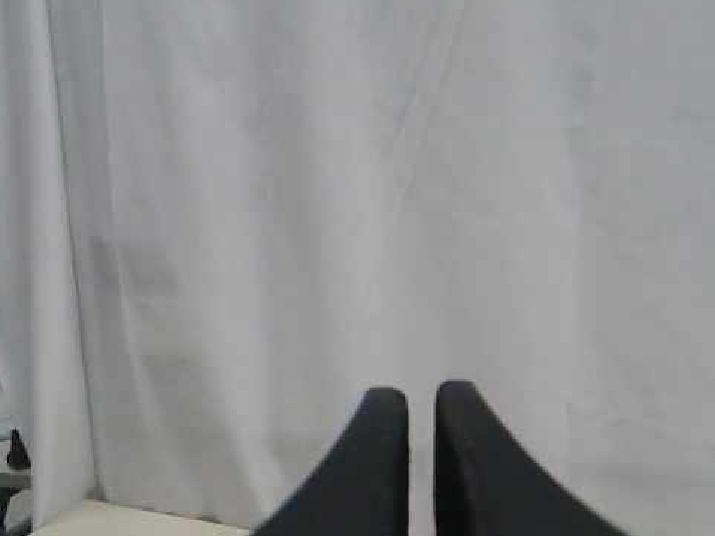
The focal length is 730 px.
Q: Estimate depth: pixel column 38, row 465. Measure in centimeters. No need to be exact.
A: 96 centimeters.
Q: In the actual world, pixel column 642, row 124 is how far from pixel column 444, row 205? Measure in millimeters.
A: 187 millimeters.
